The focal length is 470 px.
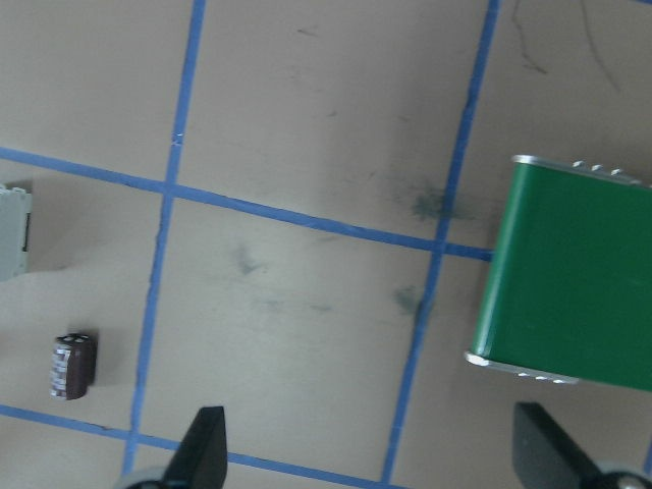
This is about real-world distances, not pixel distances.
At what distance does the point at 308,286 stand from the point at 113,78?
0.245 meters

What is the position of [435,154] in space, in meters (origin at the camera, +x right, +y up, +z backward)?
(0.091, 0.077, -0.407)

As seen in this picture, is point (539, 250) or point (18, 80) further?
point (18, 80)

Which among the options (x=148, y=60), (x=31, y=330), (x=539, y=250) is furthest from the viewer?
(x=31, y=330)

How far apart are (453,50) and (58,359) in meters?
0.429

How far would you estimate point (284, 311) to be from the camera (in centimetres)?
42.6

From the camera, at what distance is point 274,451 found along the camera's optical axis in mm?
443

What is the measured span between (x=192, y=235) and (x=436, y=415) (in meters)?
0.277

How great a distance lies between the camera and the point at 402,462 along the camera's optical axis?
44.3 cm

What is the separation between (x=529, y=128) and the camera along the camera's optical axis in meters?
0.403

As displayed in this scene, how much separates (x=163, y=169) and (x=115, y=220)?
63mm

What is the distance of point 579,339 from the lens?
0.357m

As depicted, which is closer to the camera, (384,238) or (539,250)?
(539,250)

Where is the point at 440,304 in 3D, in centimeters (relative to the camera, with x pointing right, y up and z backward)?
(9.9, -5.4, -42.3)

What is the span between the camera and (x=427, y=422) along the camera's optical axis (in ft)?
1.436

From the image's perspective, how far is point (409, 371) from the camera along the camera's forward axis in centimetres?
43.2

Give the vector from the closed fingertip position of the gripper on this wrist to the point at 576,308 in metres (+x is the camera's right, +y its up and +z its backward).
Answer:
(0.173, 0.010, -0.194)

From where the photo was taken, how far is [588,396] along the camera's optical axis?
43.2 centimetres

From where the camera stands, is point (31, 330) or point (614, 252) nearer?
point (614, 252)

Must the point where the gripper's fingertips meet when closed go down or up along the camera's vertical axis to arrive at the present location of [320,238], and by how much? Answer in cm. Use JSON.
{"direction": "up", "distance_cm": 6.3}

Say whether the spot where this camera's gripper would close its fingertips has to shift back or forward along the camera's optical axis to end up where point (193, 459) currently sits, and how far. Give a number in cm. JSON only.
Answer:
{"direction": "back", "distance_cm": 4.6}

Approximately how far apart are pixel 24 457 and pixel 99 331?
149 millimetres

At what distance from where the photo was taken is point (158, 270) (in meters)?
0.422

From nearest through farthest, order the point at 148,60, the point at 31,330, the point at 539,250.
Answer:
the point at 539,250, the point at 148,60, the point at 31,330

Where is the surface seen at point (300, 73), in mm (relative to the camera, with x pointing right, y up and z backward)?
(-26, 144, -399)

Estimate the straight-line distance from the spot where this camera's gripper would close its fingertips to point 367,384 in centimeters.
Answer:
28.3

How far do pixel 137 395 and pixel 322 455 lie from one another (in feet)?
0.597
